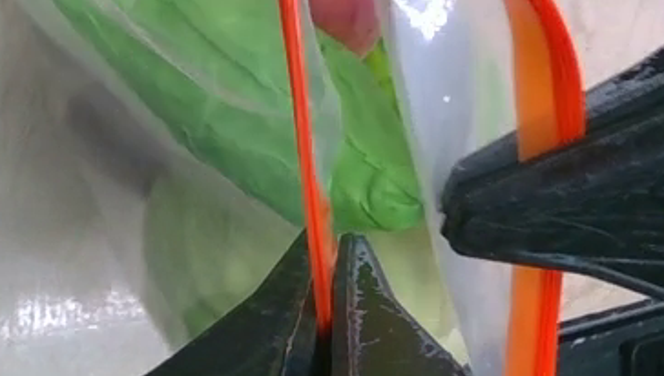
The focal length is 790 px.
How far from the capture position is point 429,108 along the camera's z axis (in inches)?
5.51

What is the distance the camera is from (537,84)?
127 millimetres

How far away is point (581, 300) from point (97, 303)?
319 millimetres

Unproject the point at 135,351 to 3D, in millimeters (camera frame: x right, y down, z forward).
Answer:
(-83, 69, 349)

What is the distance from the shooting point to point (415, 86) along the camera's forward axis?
138 mm

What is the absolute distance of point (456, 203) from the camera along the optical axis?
0.447 feet

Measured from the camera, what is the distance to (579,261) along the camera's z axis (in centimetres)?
14.1

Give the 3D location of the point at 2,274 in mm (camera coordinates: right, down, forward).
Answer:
(-126, 32, 313)

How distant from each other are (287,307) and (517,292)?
7.0cm

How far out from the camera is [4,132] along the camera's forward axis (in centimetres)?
30.5

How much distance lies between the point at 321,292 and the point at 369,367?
0.028 meters

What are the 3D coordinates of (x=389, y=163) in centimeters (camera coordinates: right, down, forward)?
(1.2, -0.5, 16.5)

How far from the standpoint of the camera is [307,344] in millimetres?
93

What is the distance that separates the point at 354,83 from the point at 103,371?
0.735ft

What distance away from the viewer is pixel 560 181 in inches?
4.96

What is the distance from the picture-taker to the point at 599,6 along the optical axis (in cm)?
49.1

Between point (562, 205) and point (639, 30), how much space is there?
441 millimetres
